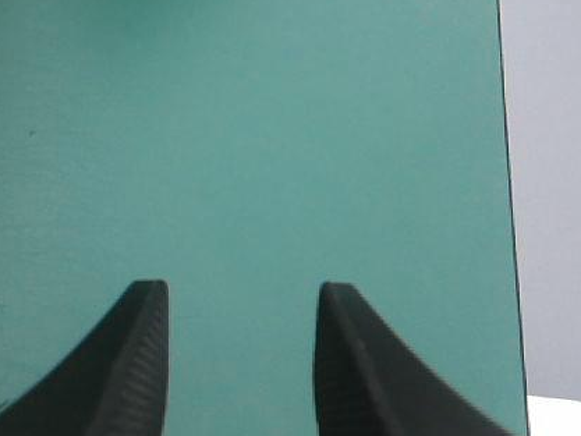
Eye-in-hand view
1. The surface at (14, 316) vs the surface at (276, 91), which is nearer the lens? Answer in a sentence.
It looks like the surface at (14, 316) is nearer.
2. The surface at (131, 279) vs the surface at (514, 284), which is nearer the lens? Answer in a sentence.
It looks like the surface at (131, 279) is nearer.
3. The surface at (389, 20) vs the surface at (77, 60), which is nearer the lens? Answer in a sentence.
It looks like the surface at (77, 60) is nearer.
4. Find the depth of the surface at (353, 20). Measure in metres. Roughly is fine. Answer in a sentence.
I'd estimate 0.52m.
